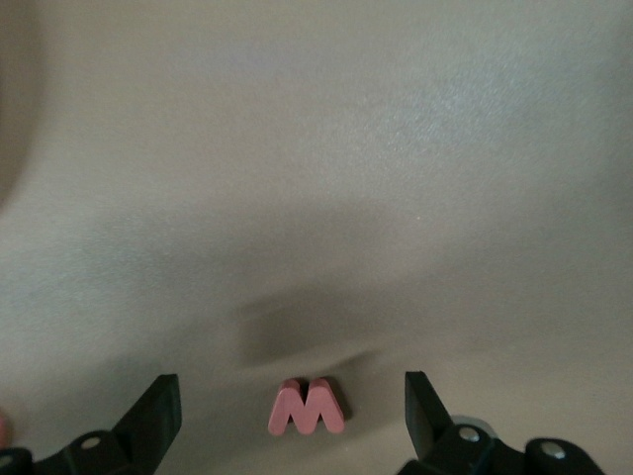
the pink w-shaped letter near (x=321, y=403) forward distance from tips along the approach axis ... 1.0 cm
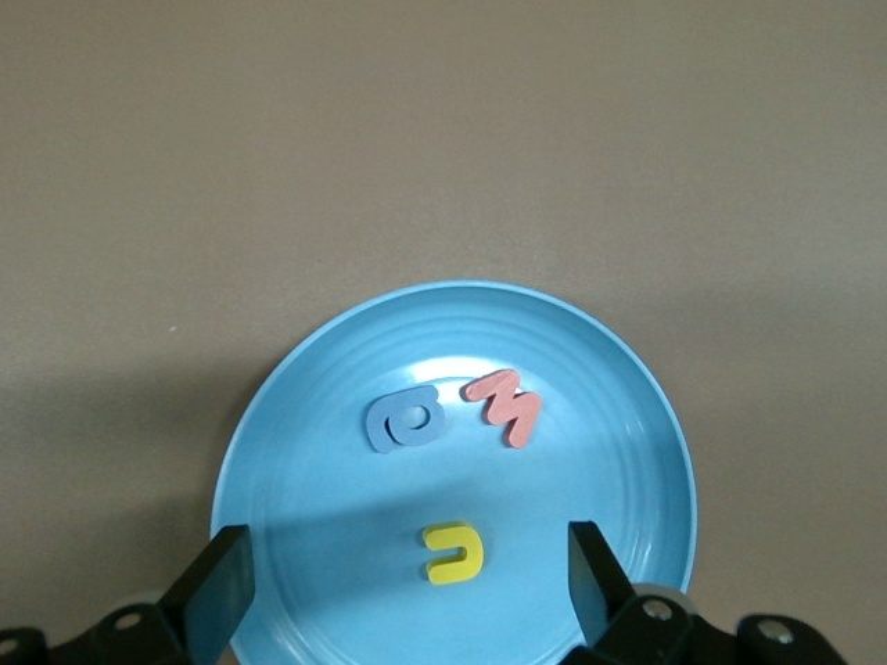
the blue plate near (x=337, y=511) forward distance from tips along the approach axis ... 5.6 cm
